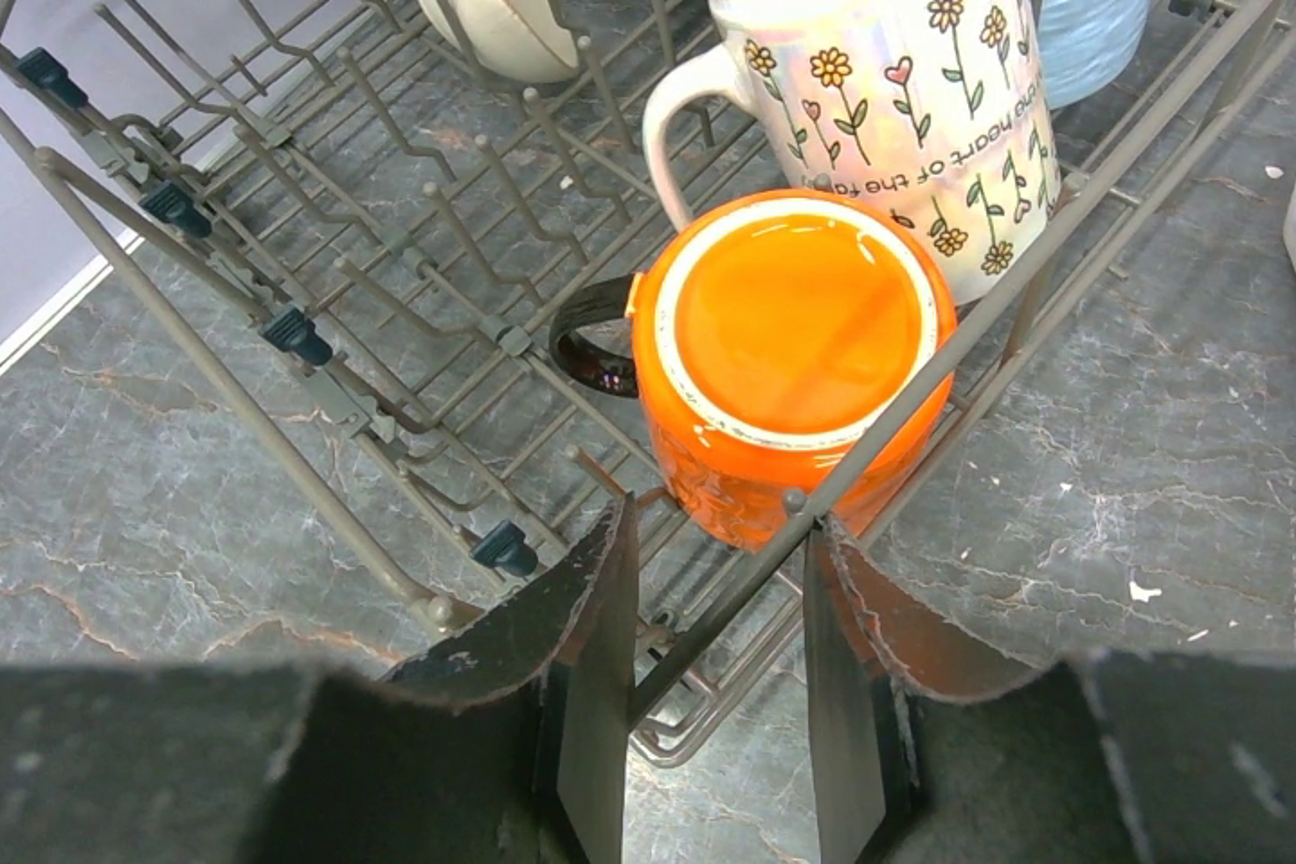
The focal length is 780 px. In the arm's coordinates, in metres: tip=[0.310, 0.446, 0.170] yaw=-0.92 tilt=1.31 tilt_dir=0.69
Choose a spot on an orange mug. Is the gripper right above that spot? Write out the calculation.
Orange mug: pixel (789, 315)
Spot straight below the gripper: (775, 642)
Error right in the picture: about 0.013 m
Error up in the picture: about 0.065 m
Picture right, in the arm's axes = (cos(yaw), sin(yaw)) = (cos(-0.92), sin(-0.92)) = (0.606, -0.796)
Picture up, in the arm's axes = (-sin(yaw), cos(yaw)) = (0.796, 0.606)
Move = error right * picture right + error up * picture up = 0.013 * (0.606, -0.796) + 0.065 * (0.796, 0.606) = (0.060, 0.029) m
New position = tip + move = (0.310, 0.446) + (0.060, 0.029) = (0.370, 0.475) m
Length of the move = sqrt(0.060^2 + 0.029^2) = 0.067 m
Lined up (within 0.02 m)? 0.067 >= 0.02, so no
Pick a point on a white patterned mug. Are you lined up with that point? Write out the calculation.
White patterned mug: pixel (884, 85)
Spot straight below the gripper: (775, 642)
Error right in the picture: about 0.042 m
Error up in the picture: about 0.129 m
Picture right, in the arm's axes = (cos(yaw), sin(yaw)) = (cos(-0.92), sin(-0.92)) = (0.606, -0.796)
Picture up, in the arm's axes = (-sin(yaw), cos(yaw)) = (0.796, 0.606)
Move = error right * picture right + error up * picture up = 0.042 * (0.606, -0.796) + 0.129 * (0.796, 0.606) = (0.128, 0.045) m
New position = tip + move = (0.310, 0.446) + (0.128, 0.045) = (0.438, 0.491) m
Length of the move = sqrt(0.128^2 + 0.045^2) = 0.136 m
Lined up (within 0.02 m)? 0.136 >= 0.02, so no
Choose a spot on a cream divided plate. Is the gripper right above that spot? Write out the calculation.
Cream divided plate: pixel (524, 45)
Spot straight below the gripper: (775, 642)
Error right in the picture: about -0.103 m
Error up in the picture: about 0.252 m
Picture right, in the arm's axes = (cos(yaw), sin(yaw)) = (cos(-0.92), sin(-0.92)) = (0.606, -0.796)
Picture up, in the arm's axes = (-sin(yaw), cos(yaw)) = (0.796, 0.606)
Move = error right * picture right + error up * picture up = -0.103 * (0.606, -0.796) + 0.252 * (0.796, 0.606) = (0.138, 0.235) m
New position = tip + move = (0.310, 0.446) + (0.138, 0.235) = (0.448, 0.681) m
Length of the move = sqrt(0.138^2 + 0.235^2) = 0.273 m
Lined up (within 0.02 m)? 0.273 >= 0.02, so no
